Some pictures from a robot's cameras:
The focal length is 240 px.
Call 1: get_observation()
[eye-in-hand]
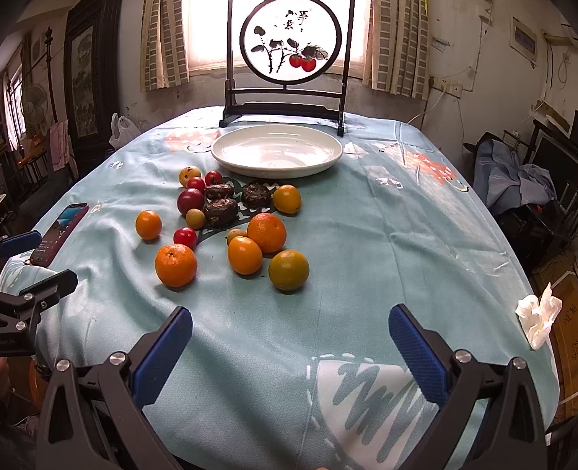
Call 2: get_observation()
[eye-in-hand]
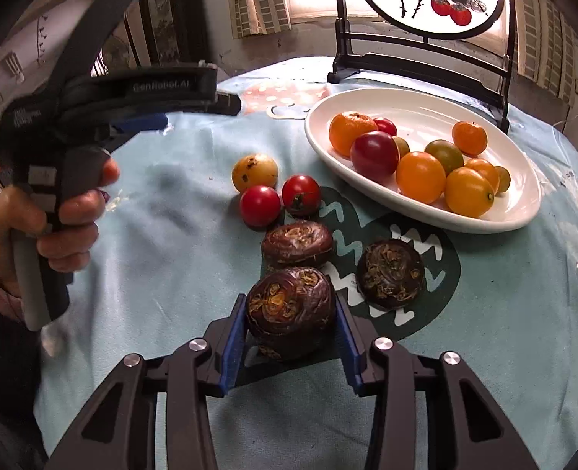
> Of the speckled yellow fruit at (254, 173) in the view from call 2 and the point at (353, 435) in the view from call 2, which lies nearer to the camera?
The nearer one is the point at (353, 435) in the view from call 2.
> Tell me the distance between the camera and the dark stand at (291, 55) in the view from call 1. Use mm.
Roughly 524 mm from the viewpoint.
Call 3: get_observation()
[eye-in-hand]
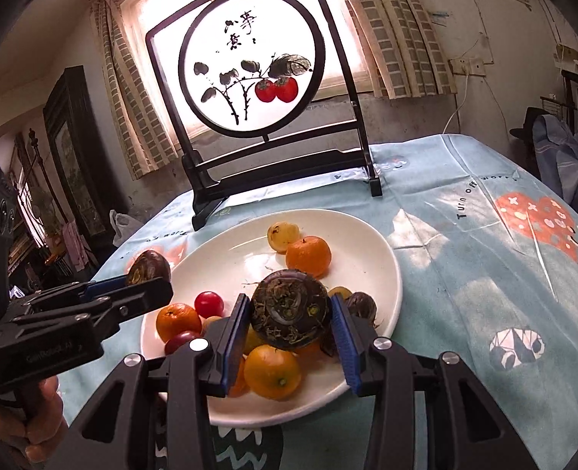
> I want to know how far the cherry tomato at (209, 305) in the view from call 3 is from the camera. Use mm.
I'd estimate 210 mm.
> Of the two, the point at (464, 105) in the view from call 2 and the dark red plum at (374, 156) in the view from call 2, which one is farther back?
The point at (464, 105) in the view from call 2, it's more distant.
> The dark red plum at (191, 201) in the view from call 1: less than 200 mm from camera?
no
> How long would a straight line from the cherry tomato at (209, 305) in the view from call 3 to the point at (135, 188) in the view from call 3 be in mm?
1506 mm
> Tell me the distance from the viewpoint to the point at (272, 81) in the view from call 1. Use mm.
592 mm.
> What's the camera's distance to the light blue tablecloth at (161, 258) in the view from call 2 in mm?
It's roughly 170 mm from the lens.
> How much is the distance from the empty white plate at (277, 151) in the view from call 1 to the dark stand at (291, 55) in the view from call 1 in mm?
They're about 338 mm apart.
